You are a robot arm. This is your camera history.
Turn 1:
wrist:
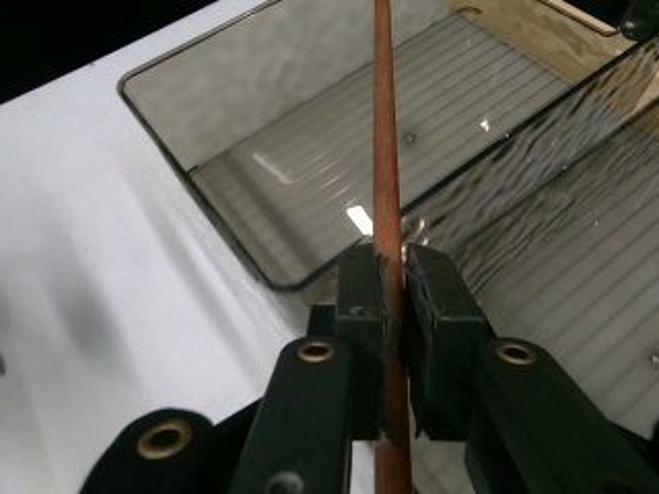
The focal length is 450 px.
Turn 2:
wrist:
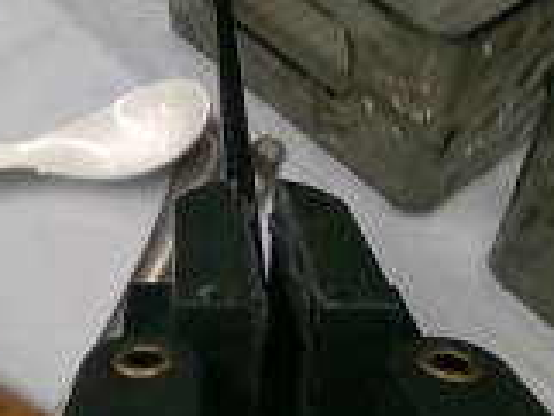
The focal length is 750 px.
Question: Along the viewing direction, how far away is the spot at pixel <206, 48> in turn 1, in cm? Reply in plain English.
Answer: Roughly 24.4 cm.

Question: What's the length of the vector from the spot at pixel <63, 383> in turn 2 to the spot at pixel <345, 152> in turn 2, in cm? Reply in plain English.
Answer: Around 12.4 cm.

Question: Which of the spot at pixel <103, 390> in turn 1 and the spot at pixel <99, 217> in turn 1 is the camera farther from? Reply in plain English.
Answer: The spot at pixel <99, 217> in turn 1 is more distant.

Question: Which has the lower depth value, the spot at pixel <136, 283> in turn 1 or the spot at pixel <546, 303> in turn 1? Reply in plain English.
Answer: It looks like the spot at pixel <546, 303> in turn 1 is nearer.

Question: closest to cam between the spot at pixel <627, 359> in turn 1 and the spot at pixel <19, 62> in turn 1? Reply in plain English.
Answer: It's the spot at pixel <627, 359> in turn 1.

